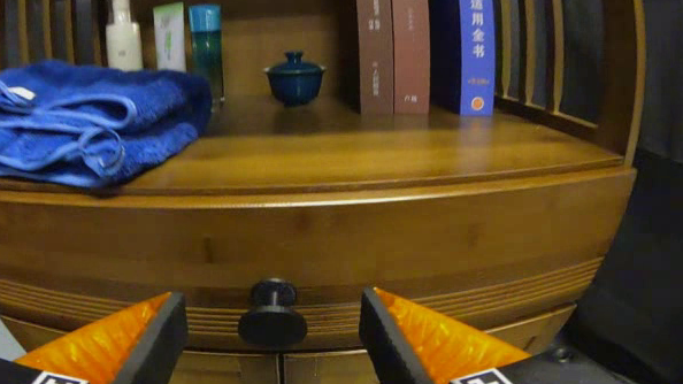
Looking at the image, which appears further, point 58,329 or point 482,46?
point 482,46

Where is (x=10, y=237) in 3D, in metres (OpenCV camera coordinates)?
(-0.222, 0.046, 0.184)

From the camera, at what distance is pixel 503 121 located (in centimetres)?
35.8

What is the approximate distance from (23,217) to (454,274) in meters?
0.286

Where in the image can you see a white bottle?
(123, 29)

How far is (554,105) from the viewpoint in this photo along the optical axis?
1.047ft

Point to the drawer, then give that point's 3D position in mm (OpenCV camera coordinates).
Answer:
[283, 253], at (-32, 41, 213)

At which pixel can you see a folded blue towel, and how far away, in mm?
[76, 121], 189 mm

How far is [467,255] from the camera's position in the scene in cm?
23.3

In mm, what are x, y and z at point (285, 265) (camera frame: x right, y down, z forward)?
(-31, 50, 217)

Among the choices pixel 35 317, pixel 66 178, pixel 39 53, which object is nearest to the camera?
pixel 66 178

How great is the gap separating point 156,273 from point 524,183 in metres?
0.236

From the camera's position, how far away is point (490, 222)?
8.78 inches

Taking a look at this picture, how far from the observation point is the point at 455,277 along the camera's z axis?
24.1cm

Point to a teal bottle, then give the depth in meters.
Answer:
[206,46], 0.379 meters

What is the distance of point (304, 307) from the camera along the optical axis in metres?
0.235

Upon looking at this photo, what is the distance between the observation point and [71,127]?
0.184 m

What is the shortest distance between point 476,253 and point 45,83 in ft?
1.191

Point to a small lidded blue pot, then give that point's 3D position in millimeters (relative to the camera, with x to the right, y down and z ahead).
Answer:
(294, 78), at (-49, -143, 397)

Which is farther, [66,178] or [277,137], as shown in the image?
[277,137]

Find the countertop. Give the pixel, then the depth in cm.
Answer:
(358, 150), 26.8 cm

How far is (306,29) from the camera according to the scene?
1.579ft

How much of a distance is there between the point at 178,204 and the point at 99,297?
0.113 m
